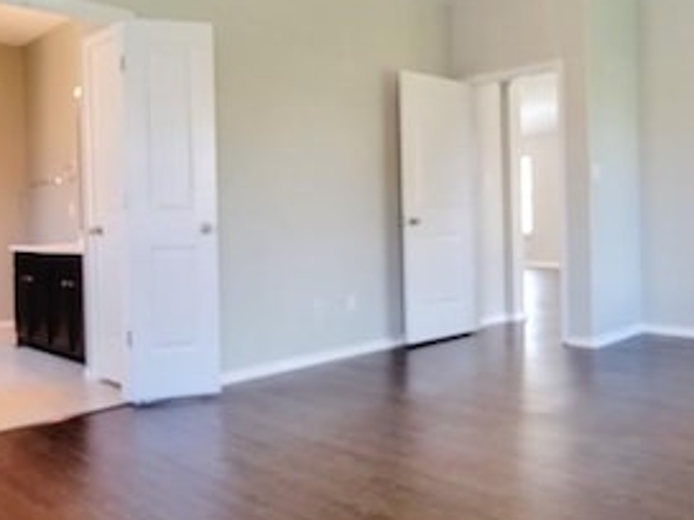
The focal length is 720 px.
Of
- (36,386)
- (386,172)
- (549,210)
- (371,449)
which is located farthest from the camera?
(549,210)

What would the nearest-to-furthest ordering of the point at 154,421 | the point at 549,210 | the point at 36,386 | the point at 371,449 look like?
the point at 371,449 < the point at 154,421 < the point at 36,386 < the point at 549,210

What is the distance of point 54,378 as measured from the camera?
5.07 metres

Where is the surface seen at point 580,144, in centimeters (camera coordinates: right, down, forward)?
(183, -91, 553)

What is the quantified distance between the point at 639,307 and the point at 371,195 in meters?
2.53

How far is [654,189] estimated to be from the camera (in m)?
6.08

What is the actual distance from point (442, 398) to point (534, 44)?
10.4 ft

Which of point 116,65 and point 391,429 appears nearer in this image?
point 391,429

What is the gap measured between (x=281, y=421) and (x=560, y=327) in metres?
3.38

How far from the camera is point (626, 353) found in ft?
17.5

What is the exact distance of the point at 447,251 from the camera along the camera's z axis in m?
6.11

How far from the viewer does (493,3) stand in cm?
605

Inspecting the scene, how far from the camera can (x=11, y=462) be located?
132 inches

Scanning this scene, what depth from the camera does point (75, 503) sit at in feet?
9.42

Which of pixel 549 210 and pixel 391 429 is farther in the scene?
pixel 549 210

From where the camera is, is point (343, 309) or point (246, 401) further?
point (343, 309)

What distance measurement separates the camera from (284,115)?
513 cm

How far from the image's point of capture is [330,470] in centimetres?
313

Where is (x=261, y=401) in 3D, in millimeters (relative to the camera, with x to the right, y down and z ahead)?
(-492, 820, 4318)

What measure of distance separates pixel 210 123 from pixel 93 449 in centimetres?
203

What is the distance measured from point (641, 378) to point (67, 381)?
3.76 metres

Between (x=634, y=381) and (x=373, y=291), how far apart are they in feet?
6.88

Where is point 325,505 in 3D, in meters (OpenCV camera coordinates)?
(-0.07, 0.91, 2.76)
